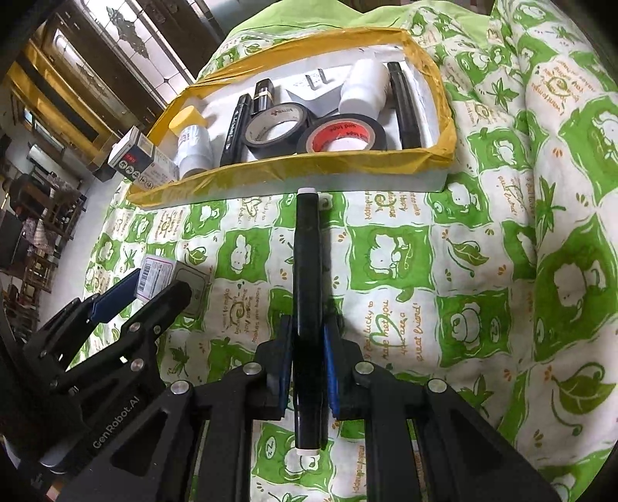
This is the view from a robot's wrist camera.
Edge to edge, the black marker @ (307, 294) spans 1.4 cm.
